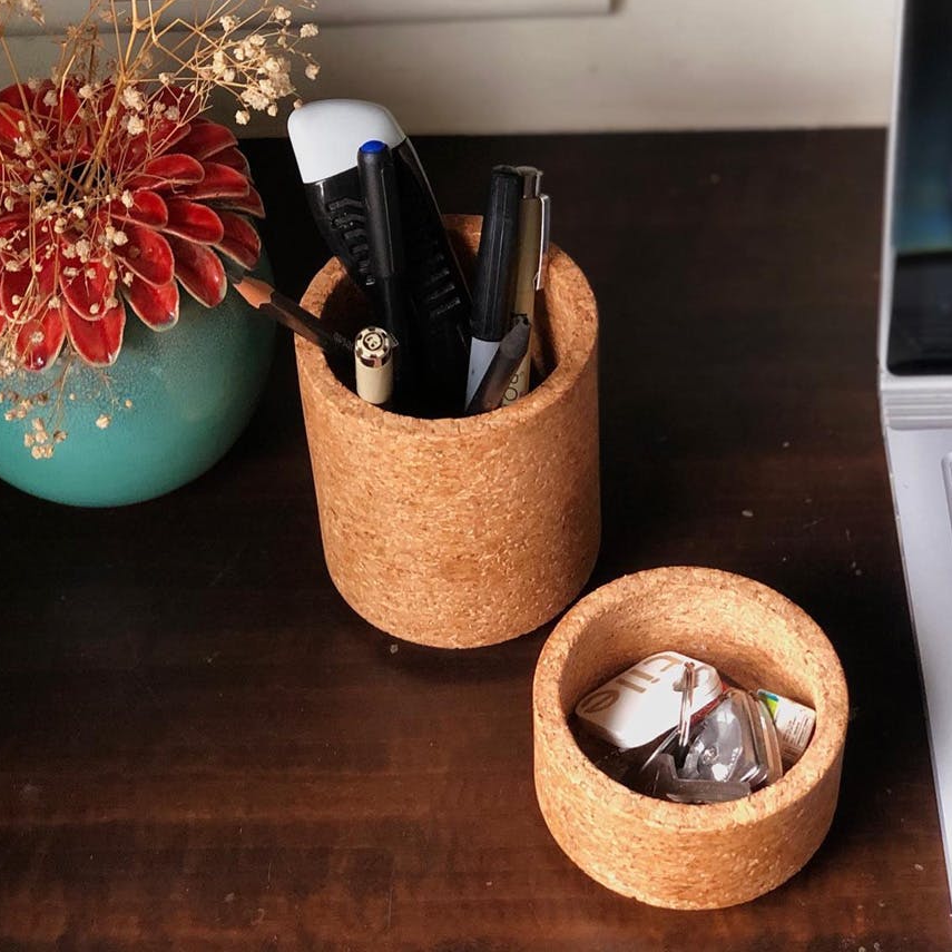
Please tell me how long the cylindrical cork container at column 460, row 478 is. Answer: 11.8 cm
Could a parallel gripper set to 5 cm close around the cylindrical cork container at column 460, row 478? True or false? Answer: false
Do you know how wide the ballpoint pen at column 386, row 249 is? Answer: 0.9 cm
